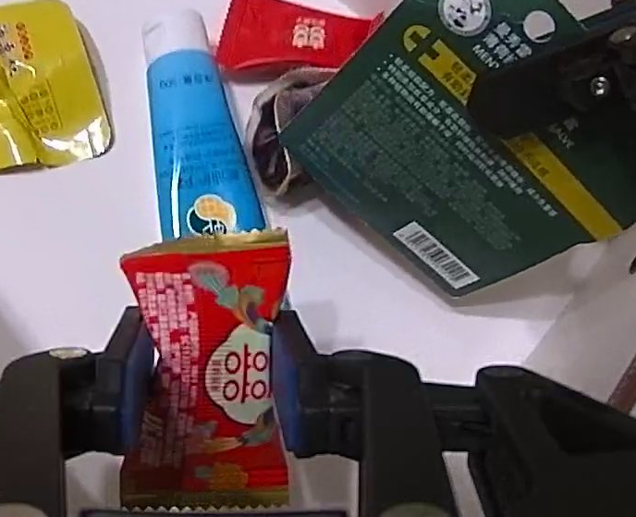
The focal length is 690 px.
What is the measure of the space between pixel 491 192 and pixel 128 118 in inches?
6.13

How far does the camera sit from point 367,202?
0.226 m

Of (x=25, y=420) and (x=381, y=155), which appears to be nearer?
(x=25, y=420)

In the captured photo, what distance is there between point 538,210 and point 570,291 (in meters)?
0.098

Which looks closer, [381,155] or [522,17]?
[522,17]

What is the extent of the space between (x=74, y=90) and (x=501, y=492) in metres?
0.235

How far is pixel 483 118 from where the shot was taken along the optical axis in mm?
177

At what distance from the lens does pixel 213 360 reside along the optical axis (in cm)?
14.8

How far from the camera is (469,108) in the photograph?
6.98 inches

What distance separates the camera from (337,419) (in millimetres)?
107

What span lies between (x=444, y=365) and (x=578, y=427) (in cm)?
17.3

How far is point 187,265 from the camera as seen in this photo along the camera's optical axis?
0.153 meters

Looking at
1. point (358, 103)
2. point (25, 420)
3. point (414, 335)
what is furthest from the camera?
point (414, 335)

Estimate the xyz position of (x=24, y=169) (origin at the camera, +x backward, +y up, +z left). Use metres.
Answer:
(-0.257, 0.034, 0.117)

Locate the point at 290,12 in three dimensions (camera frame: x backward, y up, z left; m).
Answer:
(-0.294, 0.109, 0.011)

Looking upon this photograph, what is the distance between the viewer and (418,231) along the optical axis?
8.87 inches

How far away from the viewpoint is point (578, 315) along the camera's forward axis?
249mm

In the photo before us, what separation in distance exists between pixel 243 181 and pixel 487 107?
4.37 inches

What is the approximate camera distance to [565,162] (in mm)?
183

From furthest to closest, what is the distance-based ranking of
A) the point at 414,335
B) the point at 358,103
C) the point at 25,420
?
1. the point at 414,335
2. the point at 358,103
3. the point at 25,420

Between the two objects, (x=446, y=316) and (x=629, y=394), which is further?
(x=446, y=316)

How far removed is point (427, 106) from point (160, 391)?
10.5cm

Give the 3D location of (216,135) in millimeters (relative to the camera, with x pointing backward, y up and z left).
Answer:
(-257, 47, 38)
